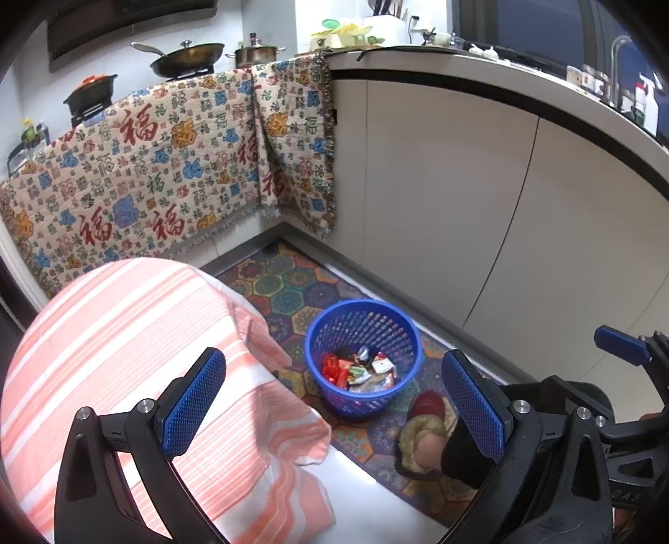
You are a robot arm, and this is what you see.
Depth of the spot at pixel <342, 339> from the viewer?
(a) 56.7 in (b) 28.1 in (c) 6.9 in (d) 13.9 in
(b) 28.1 in
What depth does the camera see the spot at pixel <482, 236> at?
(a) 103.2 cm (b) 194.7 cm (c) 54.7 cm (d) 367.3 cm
(c) 54.7 cm
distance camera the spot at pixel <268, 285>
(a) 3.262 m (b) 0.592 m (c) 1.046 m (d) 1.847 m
(c) 1.046 m
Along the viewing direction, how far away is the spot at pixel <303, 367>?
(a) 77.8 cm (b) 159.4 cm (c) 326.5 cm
(a) 77.8 cm
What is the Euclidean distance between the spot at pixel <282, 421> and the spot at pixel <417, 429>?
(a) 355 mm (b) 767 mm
(a) 355 mm
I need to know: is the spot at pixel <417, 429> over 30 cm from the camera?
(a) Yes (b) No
(a) Yes
